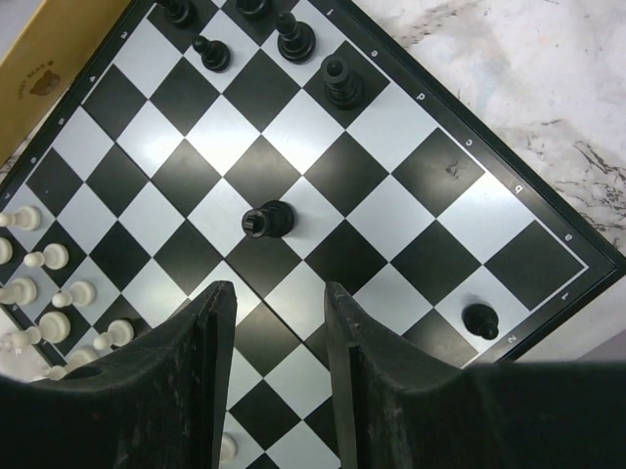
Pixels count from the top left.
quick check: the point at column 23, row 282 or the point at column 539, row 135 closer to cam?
point at column 539, row 135
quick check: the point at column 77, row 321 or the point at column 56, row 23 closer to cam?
point at column 56, row 23
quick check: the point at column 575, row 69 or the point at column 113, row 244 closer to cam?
point at column 575, row 69
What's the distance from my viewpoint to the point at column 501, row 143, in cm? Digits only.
20.4
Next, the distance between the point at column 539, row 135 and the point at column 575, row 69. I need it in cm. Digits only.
3.4
